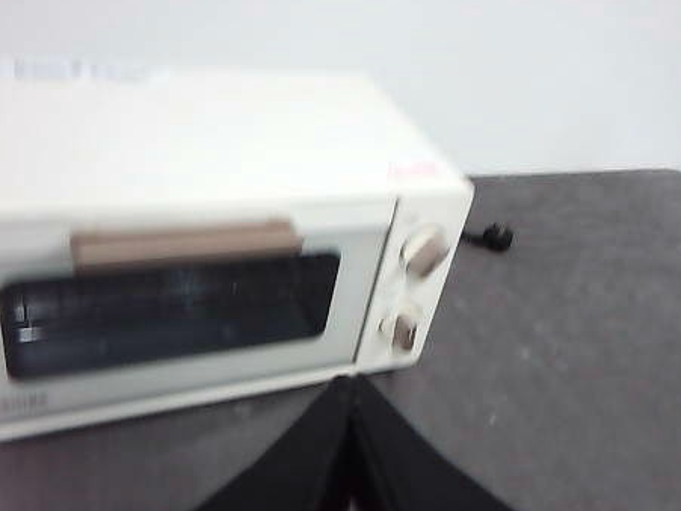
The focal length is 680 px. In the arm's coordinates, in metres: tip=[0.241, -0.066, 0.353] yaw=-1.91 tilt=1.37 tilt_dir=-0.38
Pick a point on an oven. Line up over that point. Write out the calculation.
Oven: pixel (174, 251)
Going straight down, the gripper lands: below the picture
Offset right in the picture ≈ -0.082 m
Offset up in the picture ≈ 0.253 m
Picture right, in the arm's axes = (cos(yaw), sin(yaw)) = (cos(-1.91), sin(-1.91)) = (-0.333, -0.943)
Picture up, in the arm's axes = (-sin(yaw), cos(yaw)) = (0.943, -0.333)
Move = offset right × picture right + offset up × picture up = -0.082 × (-0.333, -0.943) + 0.253 × (0.943, -0.333) = (0.266, -0.007) m
Goal = tip + move = (0.241, -0.066) + (0.266, -0.007) = (0.507, -0.073) m
Distance to move = √(0.266² + (-0.007)²) = 0.266 m
Already lined up (within 0.02 m)? 0.266 ≥ 0.02, so no
